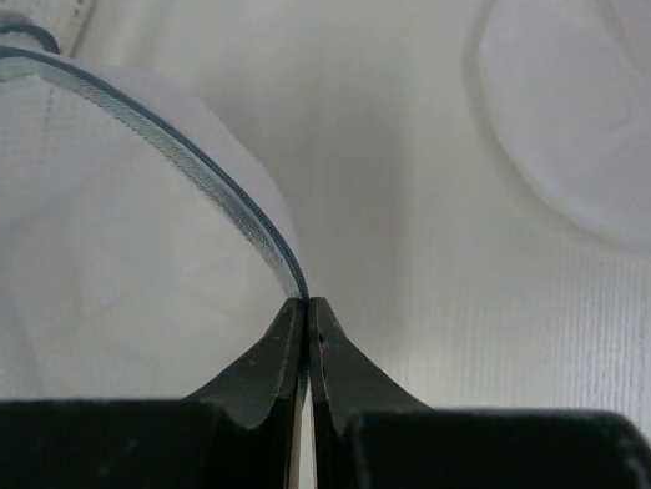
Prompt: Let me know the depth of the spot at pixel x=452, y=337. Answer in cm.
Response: ~29.7cm

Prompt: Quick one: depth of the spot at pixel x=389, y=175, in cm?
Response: ~31.7cm

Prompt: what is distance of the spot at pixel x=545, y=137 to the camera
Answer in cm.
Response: ~25.2cm

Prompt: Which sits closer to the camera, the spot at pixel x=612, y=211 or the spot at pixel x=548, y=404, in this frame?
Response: the spot at pixel x=612, y=211

